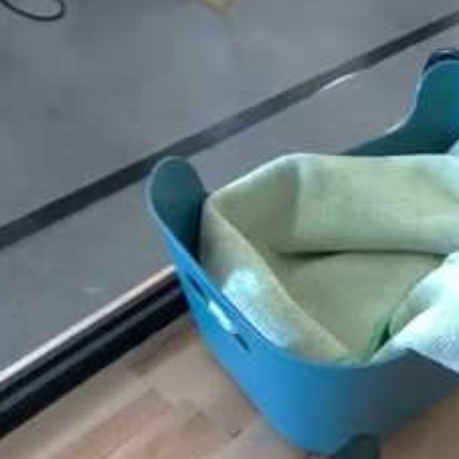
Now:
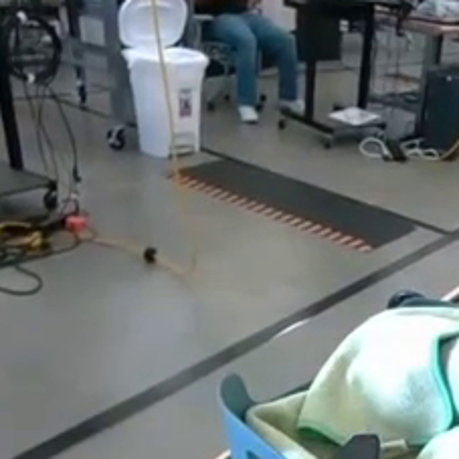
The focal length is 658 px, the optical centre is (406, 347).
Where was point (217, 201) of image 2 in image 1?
out of view
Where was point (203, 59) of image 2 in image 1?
out of view
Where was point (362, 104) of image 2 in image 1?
out of view
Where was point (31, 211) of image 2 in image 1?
out of view
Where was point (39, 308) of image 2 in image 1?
[66, 37]
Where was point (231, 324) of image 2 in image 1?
[273, 71]
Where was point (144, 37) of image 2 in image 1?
out of view
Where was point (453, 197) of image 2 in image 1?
out of view
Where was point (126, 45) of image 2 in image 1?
out of view
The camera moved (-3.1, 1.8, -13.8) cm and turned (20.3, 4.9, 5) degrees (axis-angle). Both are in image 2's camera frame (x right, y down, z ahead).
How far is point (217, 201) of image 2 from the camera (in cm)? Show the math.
In image 1: out of view, so can't triangulate
Depth ≈ 356.4 cm
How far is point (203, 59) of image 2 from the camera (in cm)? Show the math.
In image 1: out of view, so can't triangulate
Depth ≈ 398.5 cm
